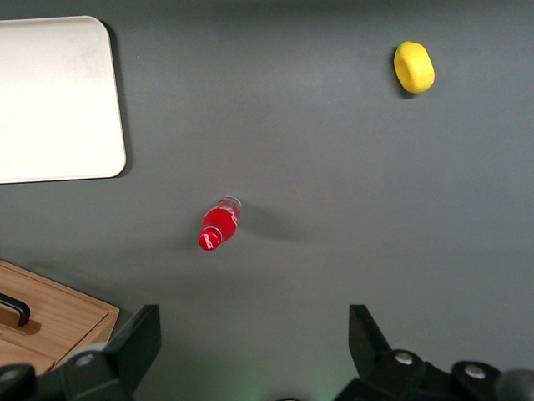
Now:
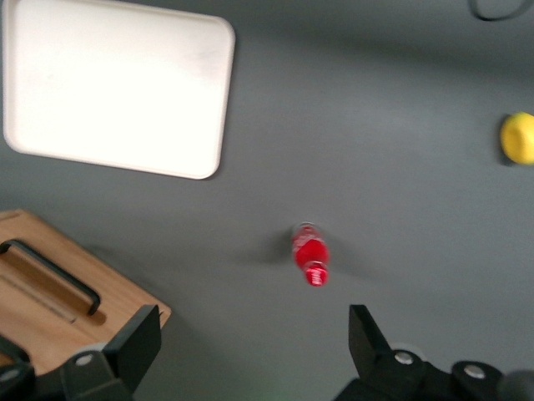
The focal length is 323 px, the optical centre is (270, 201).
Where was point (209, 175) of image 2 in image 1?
[121, 170]
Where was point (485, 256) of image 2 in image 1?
[409, 192]
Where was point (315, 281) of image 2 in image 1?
[209, 245]
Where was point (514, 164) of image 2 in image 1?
[412, 95]
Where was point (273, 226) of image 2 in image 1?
[195, 207]
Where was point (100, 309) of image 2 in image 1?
[34, 319]
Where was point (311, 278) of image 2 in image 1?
[205, 243]
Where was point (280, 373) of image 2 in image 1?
[240, 349]
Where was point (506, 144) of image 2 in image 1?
[399, 76]
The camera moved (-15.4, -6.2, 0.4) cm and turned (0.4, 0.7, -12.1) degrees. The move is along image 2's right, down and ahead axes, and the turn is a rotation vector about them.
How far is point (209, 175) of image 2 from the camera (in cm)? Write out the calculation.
Match in image 1: (121, 170)
Lens distortion: small
With the camera's turn undone = (121, 170) rotated by (-0.4, -0.7, 12.1) degrees = (126, 141)
Parallax in x = 126 − 209 = -83 px
Pixels from centre = 126 − 270 = -144 px
Depth = (focal length × move right − pixels from centre × move ahead) ÷ parallax = (323 × (-15.4) − (-144) × 0.4) ÷ (-83) = (-4974.2 − (-57.6)) ÷ (-83) = -4916.6 ÷ (-83) = 59.2 cm
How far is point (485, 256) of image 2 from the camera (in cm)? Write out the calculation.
Match in image 1: (409, 192)
Lens distortion: small
With the camera's turn undone = (409, 192) rotated by (-0.4, -0.7, 12.1) degrees = (403, 223)
Parallax in x = 403 − 485 = -82 px
Pixels from centre = 403 − 270 = 133 px
Depth = (focal length × move right − pixels from centre × move ahead) ÷ parallax = (323 × (-15.4) − 133 × 0.4) ÷ (-82) = (-4974.2 − 53.2) ÷ (-82) = -5027.4 ÷ (-82) = 61.3 cm
